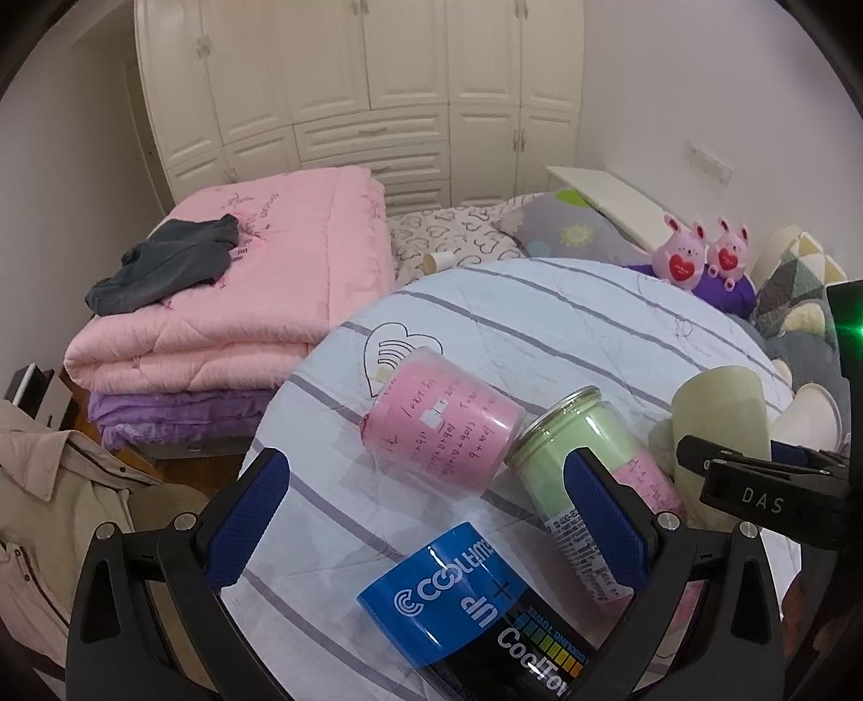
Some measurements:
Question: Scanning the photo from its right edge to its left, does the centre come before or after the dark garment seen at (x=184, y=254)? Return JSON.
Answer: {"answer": "before"}

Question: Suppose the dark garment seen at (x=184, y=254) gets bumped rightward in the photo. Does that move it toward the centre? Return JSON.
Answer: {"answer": "yes"}

